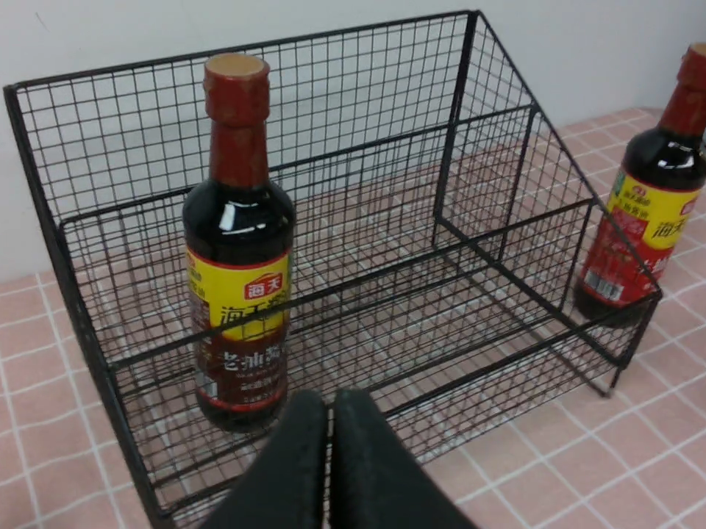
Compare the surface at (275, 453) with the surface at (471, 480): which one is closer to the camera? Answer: surface at (275, 453)
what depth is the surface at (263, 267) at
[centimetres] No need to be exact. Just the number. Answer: 37
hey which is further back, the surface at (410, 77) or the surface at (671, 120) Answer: surface at (410, 77)
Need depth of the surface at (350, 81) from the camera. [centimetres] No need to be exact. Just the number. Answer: 69
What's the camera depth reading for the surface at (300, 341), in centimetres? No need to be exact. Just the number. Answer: 57
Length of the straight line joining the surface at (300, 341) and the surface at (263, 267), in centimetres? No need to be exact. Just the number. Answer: 21
